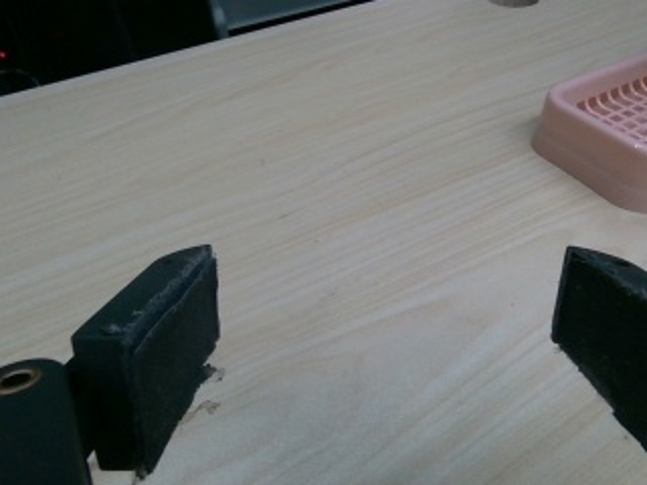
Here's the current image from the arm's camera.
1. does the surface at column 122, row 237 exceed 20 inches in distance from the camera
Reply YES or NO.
NO
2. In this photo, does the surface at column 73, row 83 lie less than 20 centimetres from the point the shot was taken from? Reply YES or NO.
NO
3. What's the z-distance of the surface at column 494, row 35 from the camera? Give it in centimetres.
Close to 37.0 centimetres.
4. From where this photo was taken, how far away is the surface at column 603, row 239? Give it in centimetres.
The surface at column 603, row 239 sits about 20.6 centimetres away.
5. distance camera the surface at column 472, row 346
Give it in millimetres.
Close to 175 millimetres.
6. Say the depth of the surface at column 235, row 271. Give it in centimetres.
The depth is 21.6 centimetres.
